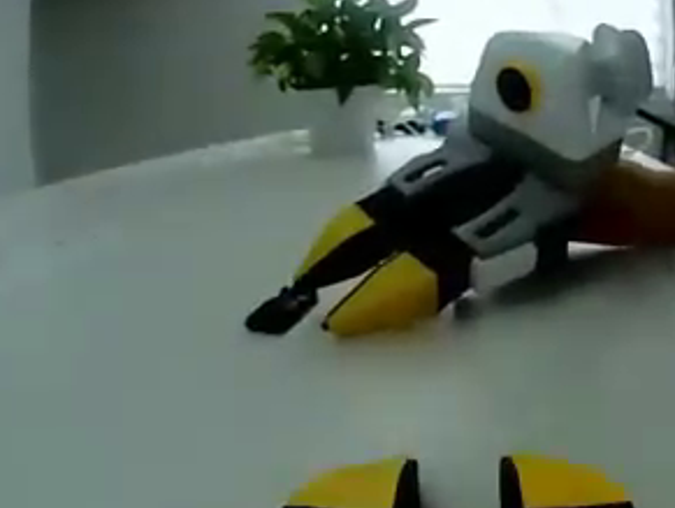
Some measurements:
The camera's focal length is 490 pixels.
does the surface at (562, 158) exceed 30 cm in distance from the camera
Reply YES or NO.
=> NO
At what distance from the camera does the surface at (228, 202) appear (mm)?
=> Somewhere near 531 mm.
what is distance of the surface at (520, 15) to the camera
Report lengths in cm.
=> About 204.7 cm.
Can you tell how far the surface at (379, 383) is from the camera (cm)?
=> Somewhere near 17.6 cm.
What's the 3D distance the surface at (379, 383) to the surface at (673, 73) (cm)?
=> roughly 235.6 cm
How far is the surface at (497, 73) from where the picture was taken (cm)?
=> Roughly 20.2 cm from the viewpoint.
